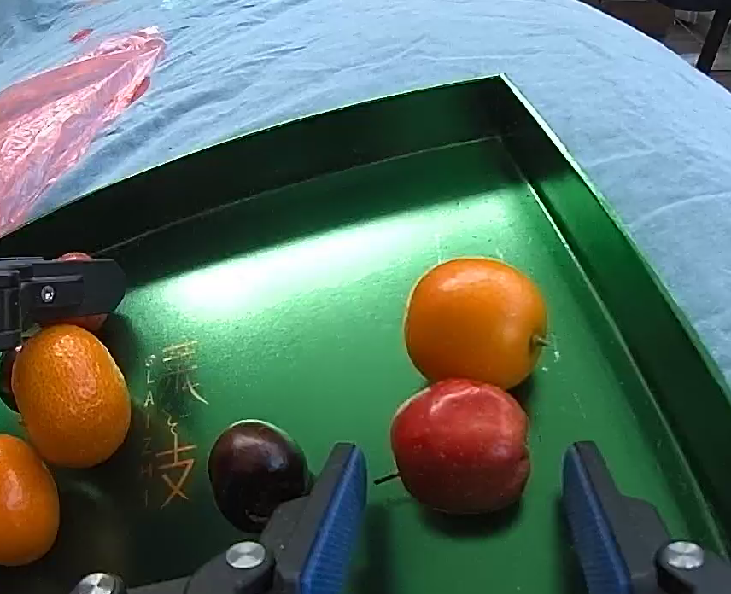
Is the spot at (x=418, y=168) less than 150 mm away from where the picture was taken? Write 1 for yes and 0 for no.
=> 0
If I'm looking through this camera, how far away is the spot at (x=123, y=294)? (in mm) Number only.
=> 179
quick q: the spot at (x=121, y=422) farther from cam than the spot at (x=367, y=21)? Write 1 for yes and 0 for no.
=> 0
